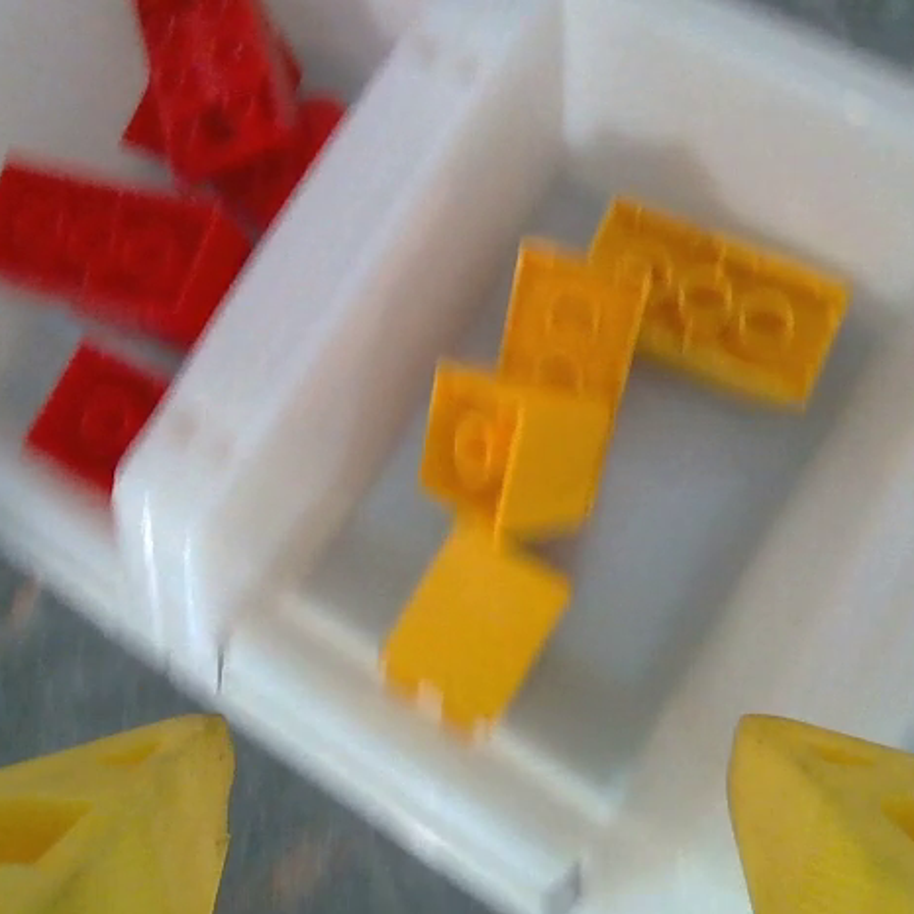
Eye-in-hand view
### If you average the pixel positions of the yellow brick seen at x=475, y=626 and the yellow lego seen at x=744, y=318, is the result to the right or left of the yellow lego seen at x=744, y=318?
left

### Would pulling the yellow lego seen at x=744, y=318 to the left bring it closer to the centre of the photo?
yes

### Suppose the image is rotated 180 degrees. Which of the yellow brick seen at x=475, y=626 or the yellow lego seen at x=744, y=318 would end up nearer the top edge?
the yellow brick

